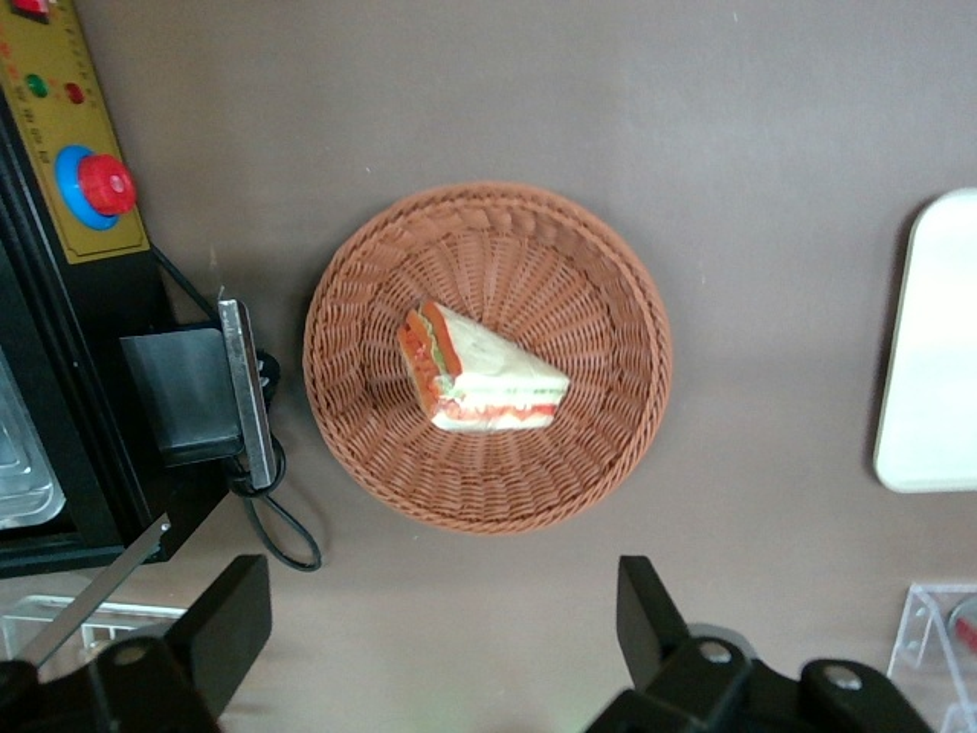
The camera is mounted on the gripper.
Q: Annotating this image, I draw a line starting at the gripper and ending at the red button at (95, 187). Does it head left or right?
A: left
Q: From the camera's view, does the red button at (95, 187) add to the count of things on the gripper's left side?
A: yes
